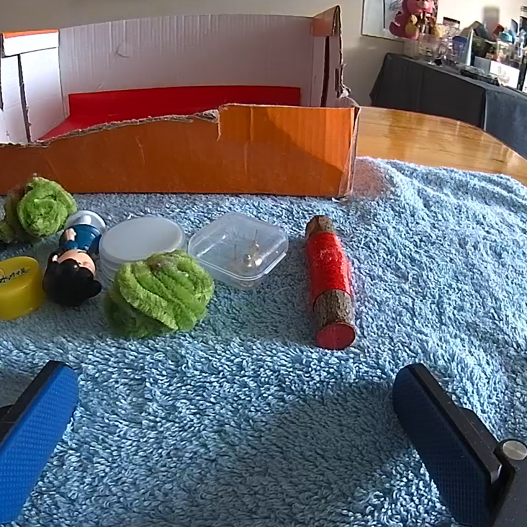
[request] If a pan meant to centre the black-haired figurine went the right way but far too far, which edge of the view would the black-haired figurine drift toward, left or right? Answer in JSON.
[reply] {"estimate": "right"}
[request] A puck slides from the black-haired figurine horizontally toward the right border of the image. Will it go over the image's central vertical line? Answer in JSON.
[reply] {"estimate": "yes"}
